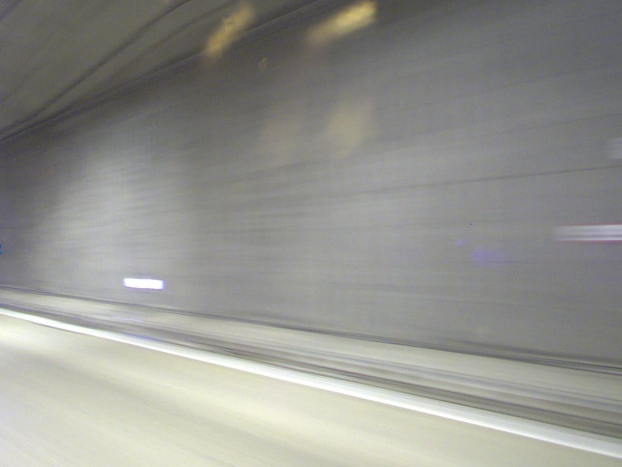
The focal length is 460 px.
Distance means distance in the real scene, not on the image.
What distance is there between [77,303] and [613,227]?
1111cm

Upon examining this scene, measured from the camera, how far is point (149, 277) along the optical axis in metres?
9.51

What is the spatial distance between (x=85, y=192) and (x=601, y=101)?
34.2 feet

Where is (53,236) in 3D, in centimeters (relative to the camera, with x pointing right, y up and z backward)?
(-720, -8, -1208)

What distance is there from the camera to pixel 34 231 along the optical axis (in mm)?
12756

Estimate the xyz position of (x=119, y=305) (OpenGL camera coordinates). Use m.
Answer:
(-4.42, -1.62, -10.10)

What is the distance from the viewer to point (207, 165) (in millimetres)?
8327

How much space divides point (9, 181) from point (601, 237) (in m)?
15.5

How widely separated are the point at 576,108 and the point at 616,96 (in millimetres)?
332

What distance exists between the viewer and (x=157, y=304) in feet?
30.7

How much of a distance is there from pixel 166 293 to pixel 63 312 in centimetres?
293

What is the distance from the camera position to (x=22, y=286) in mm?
13422

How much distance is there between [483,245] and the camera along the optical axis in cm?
568

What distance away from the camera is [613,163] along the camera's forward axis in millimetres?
4981

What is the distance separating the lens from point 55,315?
983 cm

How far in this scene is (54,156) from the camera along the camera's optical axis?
39.1ft

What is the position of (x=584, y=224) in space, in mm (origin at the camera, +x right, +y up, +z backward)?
(2803, 88, -5142)

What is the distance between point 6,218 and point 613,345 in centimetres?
1590
